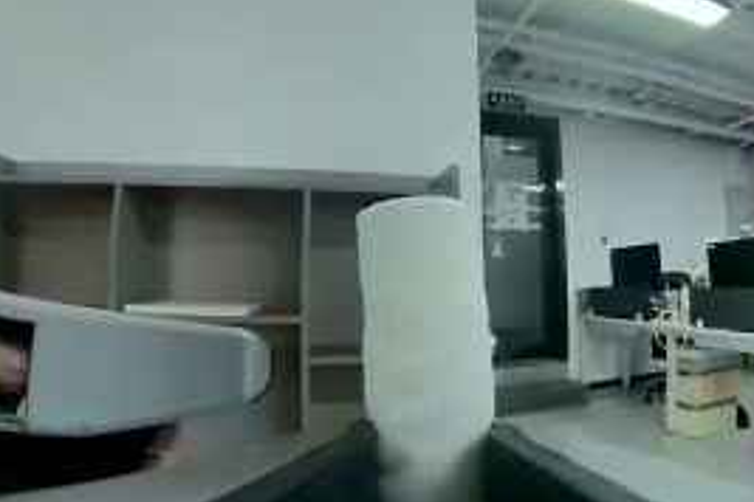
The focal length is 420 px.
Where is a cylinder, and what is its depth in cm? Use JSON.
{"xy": [425, 325], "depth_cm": 10.3}
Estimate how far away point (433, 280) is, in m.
0.10
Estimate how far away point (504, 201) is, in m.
3.92
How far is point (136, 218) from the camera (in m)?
0.66
